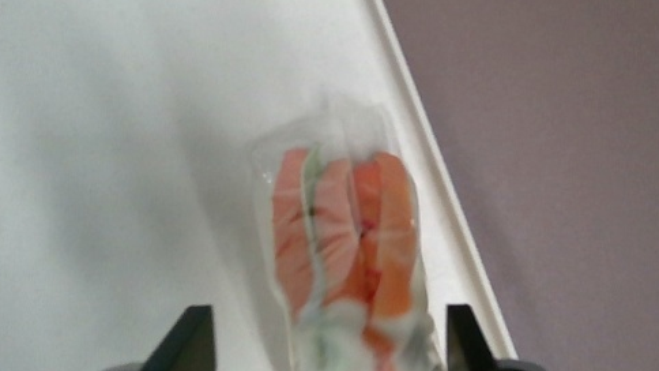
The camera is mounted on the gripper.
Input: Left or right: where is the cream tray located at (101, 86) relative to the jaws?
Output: Left, that's it.
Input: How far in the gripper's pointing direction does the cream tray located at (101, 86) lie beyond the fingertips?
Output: The cream tray located at (101, 86): 84 millimetres.
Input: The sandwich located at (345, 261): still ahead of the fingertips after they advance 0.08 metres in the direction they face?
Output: No
